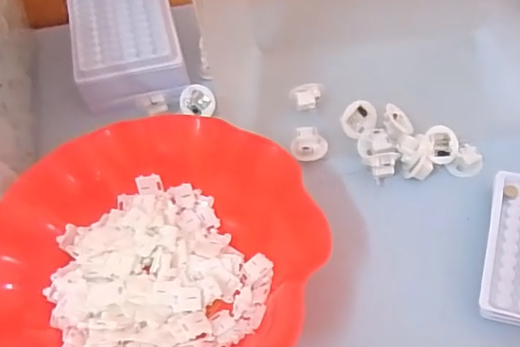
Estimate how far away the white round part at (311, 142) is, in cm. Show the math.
Edge pixels: (290, 144), (328, 144)
True size ~ 3.3 cm
Size in pixels = 328 - 290 = 38 px
Focal length ~ 500 px
Depth = focal length * true size / size in pixels = 500 * 3.3 / 38 = 43.4 cm
